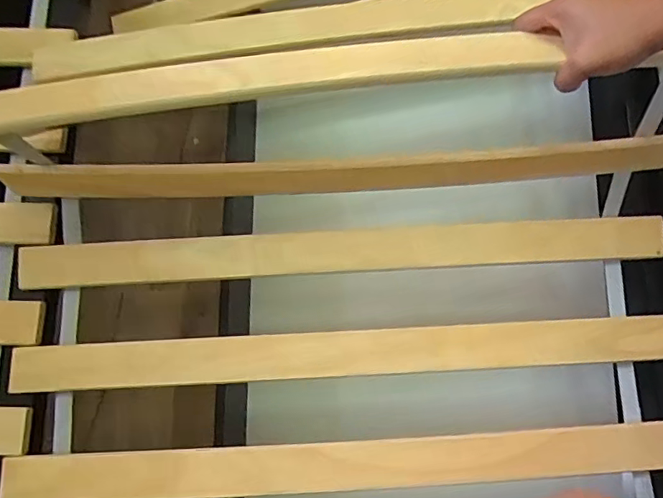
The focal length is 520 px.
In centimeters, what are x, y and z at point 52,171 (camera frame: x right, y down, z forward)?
(-29.0, -8.0, 54.9)

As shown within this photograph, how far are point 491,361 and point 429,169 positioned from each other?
0.23 m

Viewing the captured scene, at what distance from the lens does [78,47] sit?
63.4 centimetres

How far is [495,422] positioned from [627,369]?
0.26m

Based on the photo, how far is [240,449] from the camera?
1.814 ft

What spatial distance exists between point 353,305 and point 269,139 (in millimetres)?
312

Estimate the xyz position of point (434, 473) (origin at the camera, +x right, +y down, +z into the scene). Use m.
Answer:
(0.109, 0.238, 0.539)

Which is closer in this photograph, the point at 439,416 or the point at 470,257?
the point at 470,257

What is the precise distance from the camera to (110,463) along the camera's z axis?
0.55 metres

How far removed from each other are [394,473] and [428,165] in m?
0.33

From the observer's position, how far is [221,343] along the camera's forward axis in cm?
57.0

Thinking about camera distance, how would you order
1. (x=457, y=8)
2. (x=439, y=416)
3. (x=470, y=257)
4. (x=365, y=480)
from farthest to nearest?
(x=439, y=416) > (x=457, y=8) > (x=470, y=257) > (x=365, y=480)

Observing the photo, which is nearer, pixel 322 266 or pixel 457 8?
pixel 322 266

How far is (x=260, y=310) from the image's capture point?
2.814ft

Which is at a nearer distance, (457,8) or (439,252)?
(439,252)

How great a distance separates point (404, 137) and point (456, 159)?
15.50 inches

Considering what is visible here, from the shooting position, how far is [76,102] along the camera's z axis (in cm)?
46.2

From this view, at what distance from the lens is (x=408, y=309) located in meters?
0.85

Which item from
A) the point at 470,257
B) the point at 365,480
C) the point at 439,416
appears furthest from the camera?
the point at 439,416

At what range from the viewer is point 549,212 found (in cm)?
83.9

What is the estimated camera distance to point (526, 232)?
0.59 m

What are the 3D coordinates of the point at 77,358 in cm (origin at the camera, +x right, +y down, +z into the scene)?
(-27.6, 12.0, 57.2)

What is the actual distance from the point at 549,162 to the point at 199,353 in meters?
0.43
